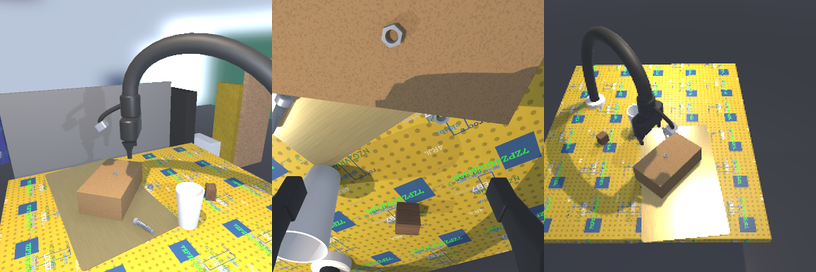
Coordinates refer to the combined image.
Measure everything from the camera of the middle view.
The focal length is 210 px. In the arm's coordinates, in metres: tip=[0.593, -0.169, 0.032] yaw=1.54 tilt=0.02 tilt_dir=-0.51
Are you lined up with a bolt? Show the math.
Bolt: pixel (278, 112)
Where the gripper would land: (397, 107)
Offset right in the picture: about -0.144 m
Offset up in the picture: about -0.042 m
Picture right, in the arm's axes = (cos(yaw), sin(yaw)) = (cos(1.54), sin(1.54)) = (0.031, 1.000)
Picture up, in the arm's axes = (-sin(yaw), cos(yaw)) = (-1.000, 0.031)
Move = offset right * picture right + offset up * picture up = -0.144 * (0.031, 1.000) + (-0.042) * (-1.000, 0.031) = (0.038, -0.145) m
Goal = tip + move = (0.593, -0.169) + (0.038, -0.145) = (0.631, -0.314) m
Distance to move = sqrt(0.038^2 + (-0.145)^2) = 0.150 m
Lined up (within 0.02 m)? 0.150 >= 0.02, so no
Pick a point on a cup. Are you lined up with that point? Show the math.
Cup: pixel (312, 218)
Where the gripper would land: (397, 107)
Offset right in the picture: about -0.098 m
Offset up in the picture: about -0.139 m
Picture right, in the arm's axes = (cos(yaw), sin(yaw)) = (cos(1.54), sin(1.54)) = (0.031, 1.000)
Picture up, in the arm's axes = (-sin(yaw), cos(yaw)) = (-1.000, 0.031)
Move = offset right * picture right + offset up * picture up = -0.098 * (0.031, 1.000) + (-0.139) * (-1.000, 0.031) = (0.136, -0.102) m
Goal = tip + move = (0.593, -0.169) + (0.136, -0.102) = (0.729, -0.271) m
Distance to move = sqrt(0.136^2 + (-0.102)^2) = 0.170 m
Lined up (within 0.02 m)? 0.170 >= 0.02, so no
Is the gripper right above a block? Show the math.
Block: pixel (407, 219)
Where the gripper would land: (397, 107)
Offset right in the picture: about 0.017 m
Offset up in the picture: about -0.234 m
Picture right, in the arm's axes = (cos(yaw), sin(yaw)) = (cos(1.54), sin(1.54)) = (0.031, 1.000)
Picture up, in the arm's axes = (-sin(yaw), cos(yaw)) = (-1.000, 0.031)
Move = offset right * picture right + offset up * picture up = 0.017 * (0.031, 1.000) + (-0.234) * (-1.000, 0.031) = (0.235, 0.010) m
Goal = tip + move = (0.593, -0.169) + (0.235, 0.010) = (0.828, -0.159) m
Distance to move = sqrt(0.235^2 + 0.010^2) = 0.235 m
Lined up (within 0.02 m)? 0.235 >= 0.02, so no
